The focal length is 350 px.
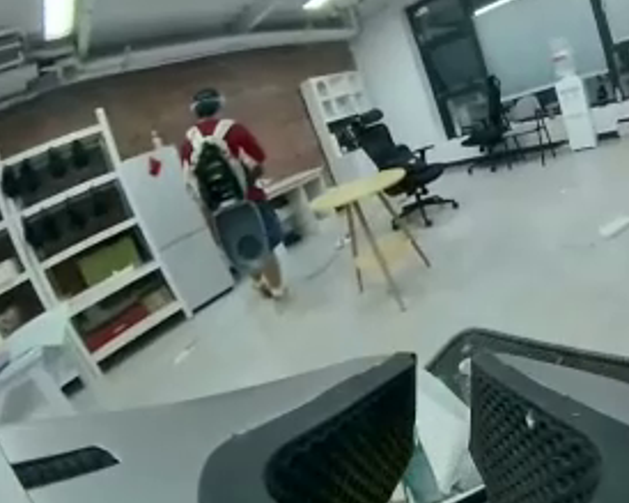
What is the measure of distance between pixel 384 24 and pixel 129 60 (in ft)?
11.497

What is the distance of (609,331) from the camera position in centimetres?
101.3

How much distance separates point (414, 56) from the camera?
14.300 ft

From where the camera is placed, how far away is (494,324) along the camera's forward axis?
1.446m

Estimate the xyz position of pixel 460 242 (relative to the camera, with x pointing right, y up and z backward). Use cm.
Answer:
(105.0, 4.7, -237.5)

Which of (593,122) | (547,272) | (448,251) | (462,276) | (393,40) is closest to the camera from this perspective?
(547,272)

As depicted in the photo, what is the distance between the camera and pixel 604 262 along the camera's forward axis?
4.364 feet

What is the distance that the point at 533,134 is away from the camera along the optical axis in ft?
11.441

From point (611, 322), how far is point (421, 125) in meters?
4.441

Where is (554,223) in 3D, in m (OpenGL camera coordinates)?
(1.566, 0.140, -1.913)

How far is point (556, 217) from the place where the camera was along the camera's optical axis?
77.68 inches

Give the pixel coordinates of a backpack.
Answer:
(228, 207)

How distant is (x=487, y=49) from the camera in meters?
3.715

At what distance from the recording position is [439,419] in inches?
11.74

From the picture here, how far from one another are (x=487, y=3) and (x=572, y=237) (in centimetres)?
369.5

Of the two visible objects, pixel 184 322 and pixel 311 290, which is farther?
pixel 184 322

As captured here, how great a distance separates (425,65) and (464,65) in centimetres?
63.8

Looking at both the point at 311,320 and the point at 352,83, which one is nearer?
the point at 311,320
